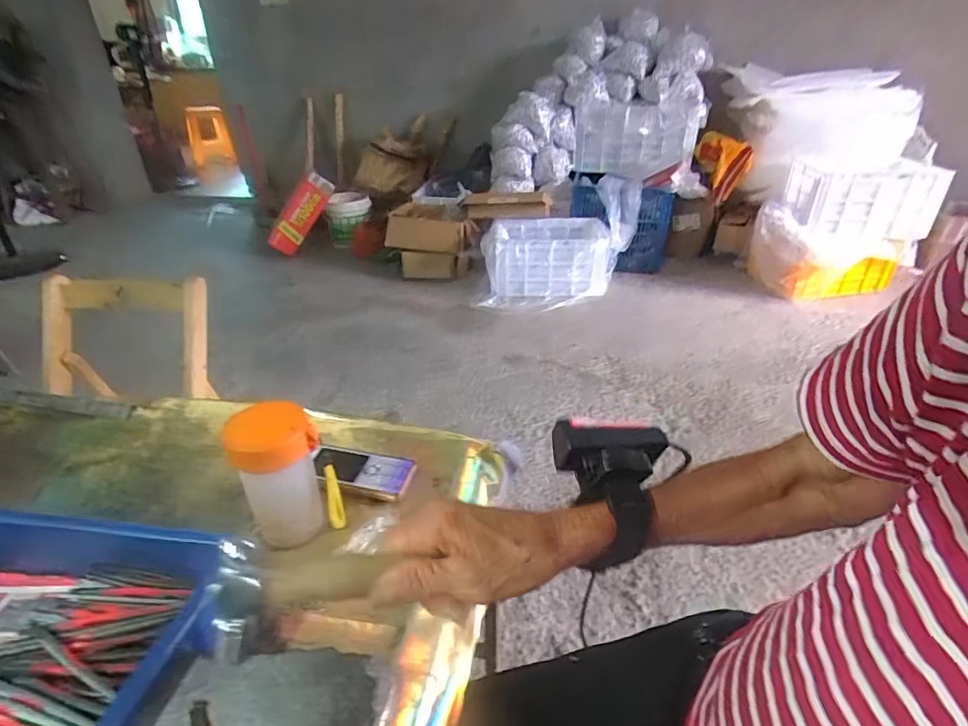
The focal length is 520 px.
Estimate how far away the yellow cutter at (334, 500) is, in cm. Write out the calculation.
Edges: (328, 464), (339, 529)
Real size across the line of sight ~ 6.4 cm
Size in pixels = sqrt((339 - 328)**2 + (529 - 464)**2) = 66 px
Distance = focal length * real size / size in pixels = 520 * 6.4 / 66 = 50.4 cm
